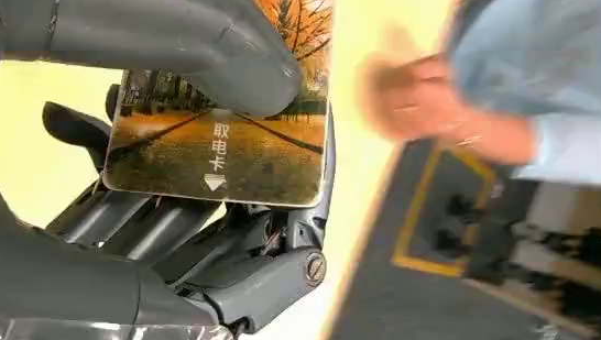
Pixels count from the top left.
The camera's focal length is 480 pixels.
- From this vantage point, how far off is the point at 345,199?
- Depth: 0.462 metres.
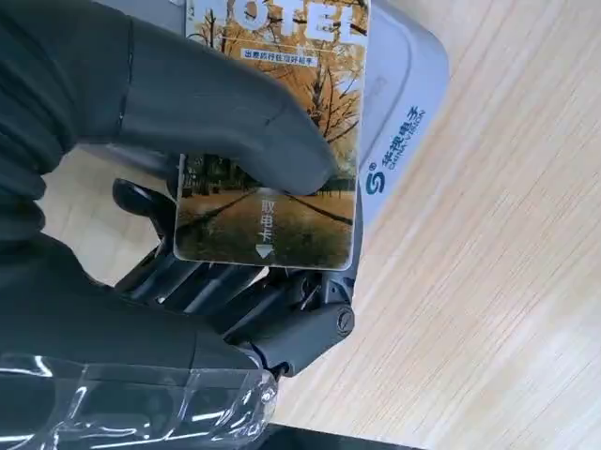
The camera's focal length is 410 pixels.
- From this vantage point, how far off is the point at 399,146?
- Depth: 0.151 metres.
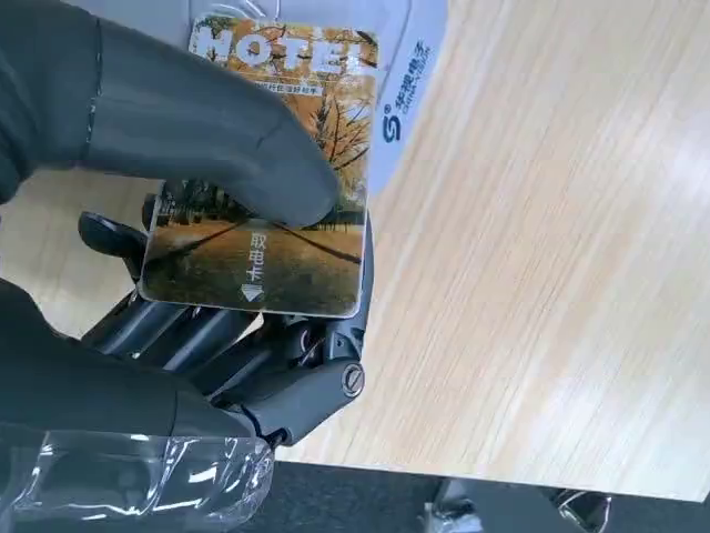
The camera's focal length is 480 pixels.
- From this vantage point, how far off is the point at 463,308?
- Depth: 0.253 metres.
